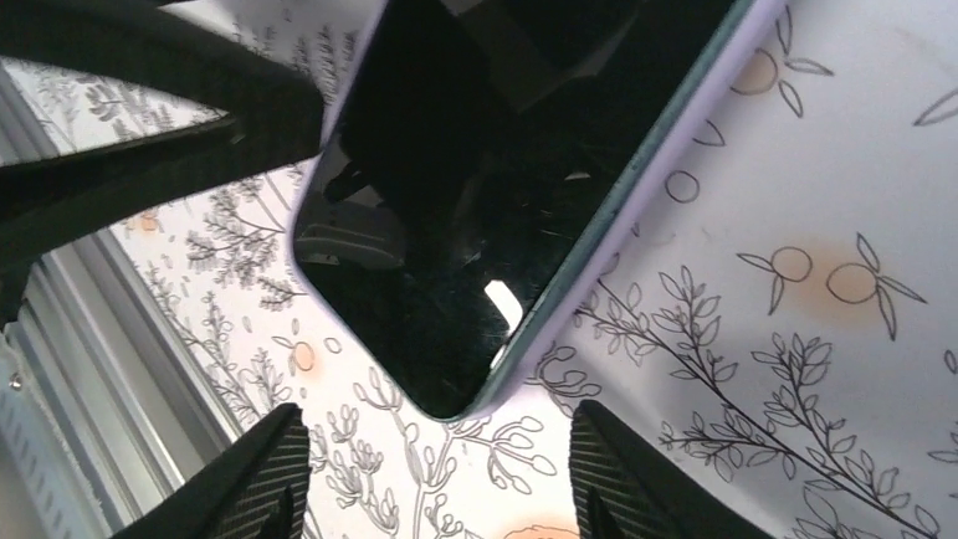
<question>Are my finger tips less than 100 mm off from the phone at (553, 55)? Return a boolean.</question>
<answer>true</answer>
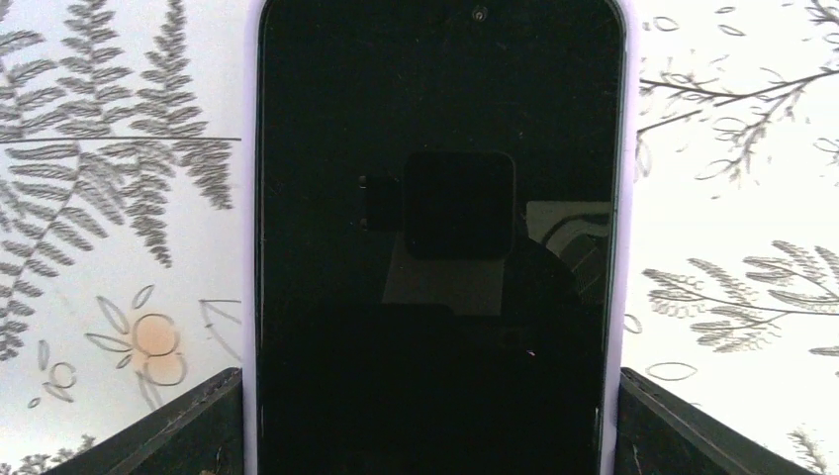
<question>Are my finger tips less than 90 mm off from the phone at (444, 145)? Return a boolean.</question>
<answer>true</answer>
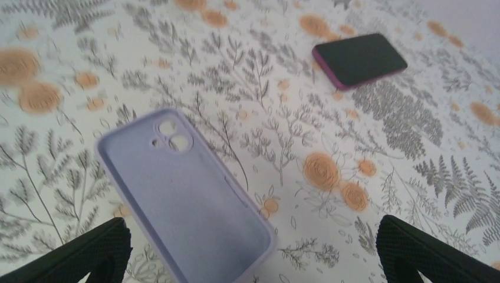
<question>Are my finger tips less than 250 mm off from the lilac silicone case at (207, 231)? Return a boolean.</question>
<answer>true</answer>
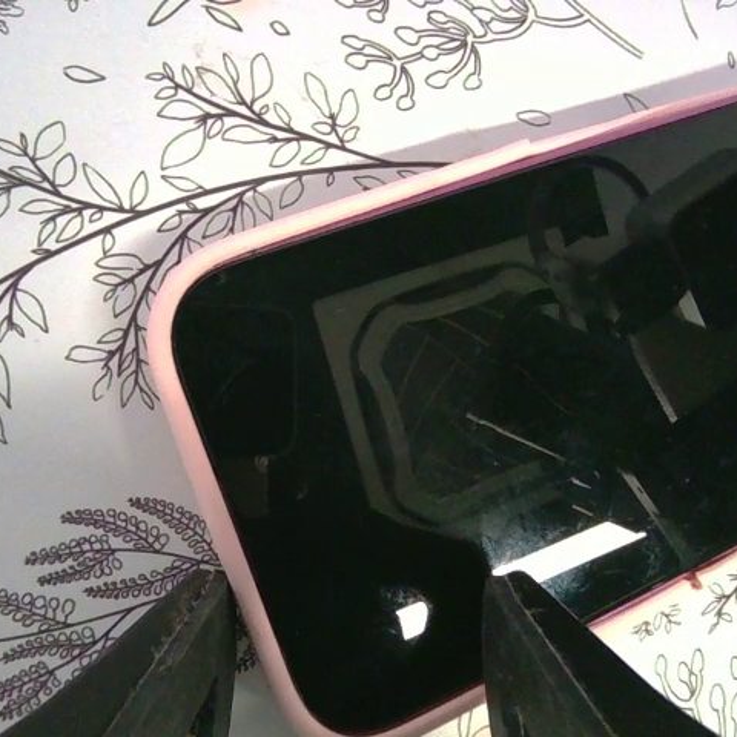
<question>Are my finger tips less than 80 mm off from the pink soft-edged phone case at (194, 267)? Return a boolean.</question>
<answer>true</answer>
